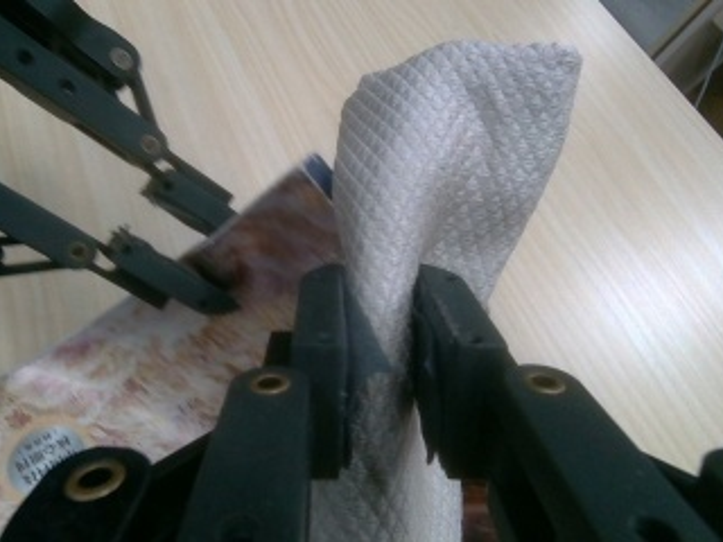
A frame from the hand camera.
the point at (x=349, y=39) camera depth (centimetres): 34
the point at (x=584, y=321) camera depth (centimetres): 29
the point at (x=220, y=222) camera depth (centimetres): 14
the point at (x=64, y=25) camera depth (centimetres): 12
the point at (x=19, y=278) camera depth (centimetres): 20
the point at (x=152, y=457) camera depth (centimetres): 18
